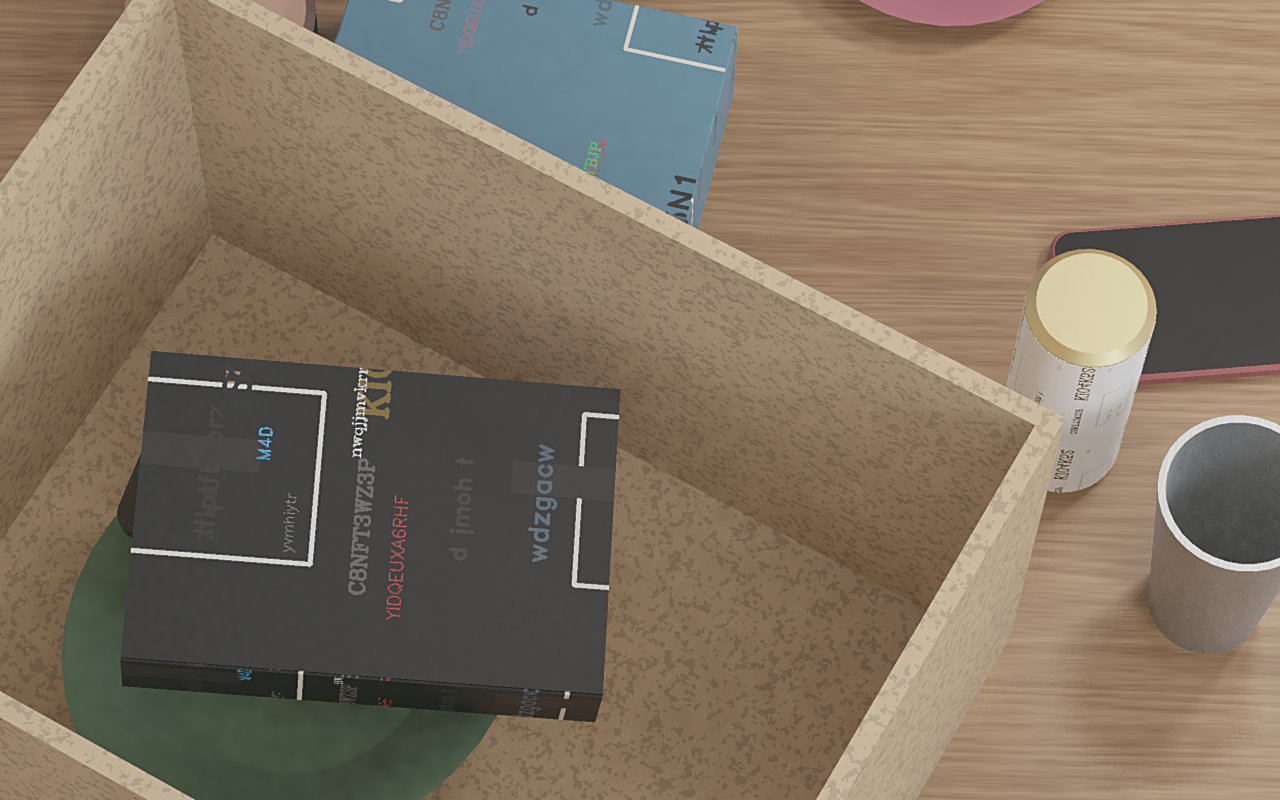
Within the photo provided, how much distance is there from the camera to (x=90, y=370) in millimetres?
1800

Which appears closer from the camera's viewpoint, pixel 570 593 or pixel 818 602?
pixel 570 593

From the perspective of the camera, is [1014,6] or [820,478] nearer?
[820,478]

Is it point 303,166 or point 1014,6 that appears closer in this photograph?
point 303,166

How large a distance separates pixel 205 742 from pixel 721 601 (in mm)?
233

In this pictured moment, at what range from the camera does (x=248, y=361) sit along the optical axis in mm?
1657

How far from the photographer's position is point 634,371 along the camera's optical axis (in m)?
1.75

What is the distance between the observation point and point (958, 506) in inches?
66.43

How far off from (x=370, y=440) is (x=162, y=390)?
83mm

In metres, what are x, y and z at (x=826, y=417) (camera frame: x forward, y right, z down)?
(1.683, 0.074, 0.007)

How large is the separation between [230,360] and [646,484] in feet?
0.76

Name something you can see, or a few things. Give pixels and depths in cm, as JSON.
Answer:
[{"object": "book", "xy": [372, 537], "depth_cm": 163.6}, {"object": "cup", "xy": [1224, 522], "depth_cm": 177.9}]

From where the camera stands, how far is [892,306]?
73.05 inches

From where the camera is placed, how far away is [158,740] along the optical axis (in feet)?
5.58

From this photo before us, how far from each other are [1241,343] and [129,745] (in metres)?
0.52

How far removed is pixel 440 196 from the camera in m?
1.70

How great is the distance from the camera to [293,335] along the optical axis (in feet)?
6.04

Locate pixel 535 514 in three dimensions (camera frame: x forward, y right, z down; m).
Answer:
(1.646, -0.041, 0.044)
